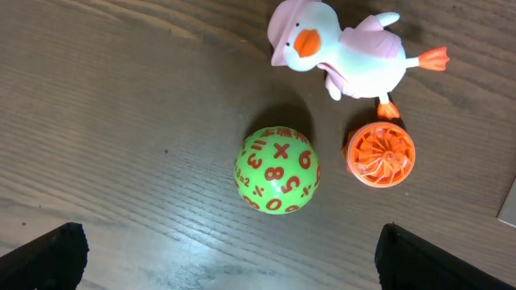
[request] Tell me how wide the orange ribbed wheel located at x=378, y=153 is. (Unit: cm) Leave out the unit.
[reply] 5.3
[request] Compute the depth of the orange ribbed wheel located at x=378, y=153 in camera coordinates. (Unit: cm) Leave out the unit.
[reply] 23.7
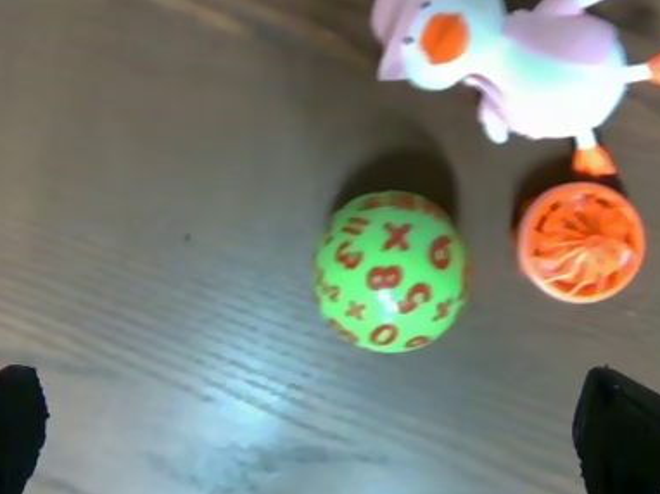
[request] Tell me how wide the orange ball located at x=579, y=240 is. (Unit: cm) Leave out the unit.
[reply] 5.1
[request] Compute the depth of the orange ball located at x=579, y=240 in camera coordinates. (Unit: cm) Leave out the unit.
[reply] 23.6
